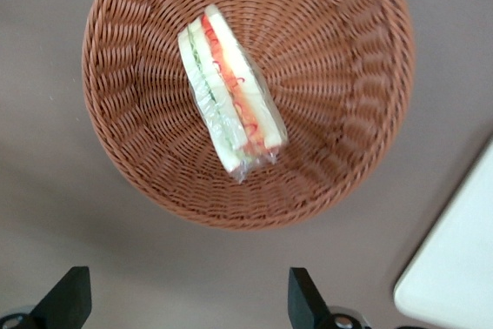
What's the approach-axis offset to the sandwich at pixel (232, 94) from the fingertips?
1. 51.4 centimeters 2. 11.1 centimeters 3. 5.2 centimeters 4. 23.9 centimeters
2. 11.1 centimeters
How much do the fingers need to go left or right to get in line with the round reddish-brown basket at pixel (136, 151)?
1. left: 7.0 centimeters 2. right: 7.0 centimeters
1. left: 7.0 centimeters
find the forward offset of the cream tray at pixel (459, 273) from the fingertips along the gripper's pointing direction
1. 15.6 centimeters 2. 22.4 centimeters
2. 22.4 centimeters
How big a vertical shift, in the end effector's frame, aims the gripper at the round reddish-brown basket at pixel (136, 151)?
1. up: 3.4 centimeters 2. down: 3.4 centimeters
1. up: 3.4 centimeters
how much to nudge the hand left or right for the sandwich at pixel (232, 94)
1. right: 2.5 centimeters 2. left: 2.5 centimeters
1. right: 2.5 centimeters
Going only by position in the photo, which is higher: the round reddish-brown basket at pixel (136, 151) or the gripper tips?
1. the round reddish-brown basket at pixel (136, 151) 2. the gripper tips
1. the round reddish-brown basket at pixel (136, 151)
